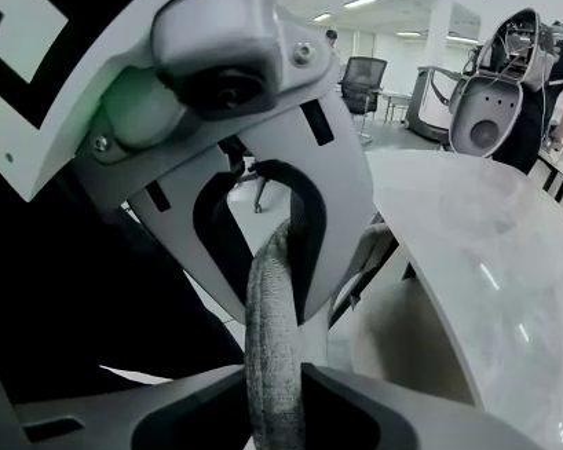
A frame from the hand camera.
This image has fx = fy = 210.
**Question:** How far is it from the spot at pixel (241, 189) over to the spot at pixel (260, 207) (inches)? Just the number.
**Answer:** 13.4

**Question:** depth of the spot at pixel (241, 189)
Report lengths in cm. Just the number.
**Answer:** 172.3

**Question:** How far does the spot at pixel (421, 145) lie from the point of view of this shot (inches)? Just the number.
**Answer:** 101.7

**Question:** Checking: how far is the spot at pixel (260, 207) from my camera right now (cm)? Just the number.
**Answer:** 149.0

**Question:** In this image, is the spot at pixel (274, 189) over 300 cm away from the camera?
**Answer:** No.

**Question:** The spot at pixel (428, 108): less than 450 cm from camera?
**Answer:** Yes.

